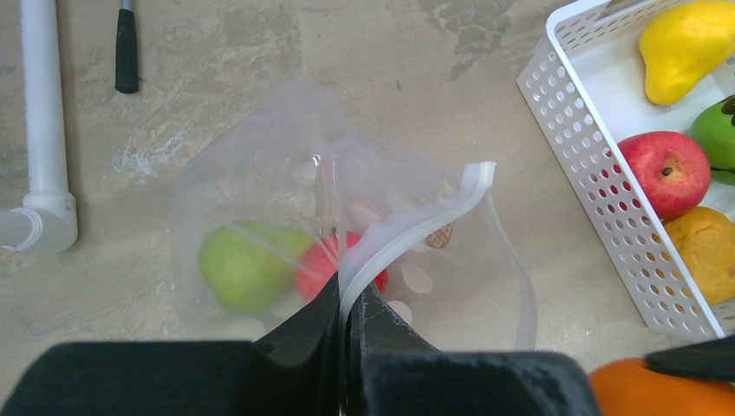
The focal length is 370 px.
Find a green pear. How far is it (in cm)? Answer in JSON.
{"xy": [251, 251], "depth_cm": 27.1}
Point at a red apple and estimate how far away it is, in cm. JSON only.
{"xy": [665, 156], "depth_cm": 29.4}
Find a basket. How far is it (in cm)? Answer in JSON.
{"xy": [582, 123], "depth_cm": 29.7}
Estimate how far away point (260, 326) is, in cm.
31.3
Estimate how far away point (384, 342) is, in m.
0.077
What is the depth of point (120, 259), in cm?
32.7
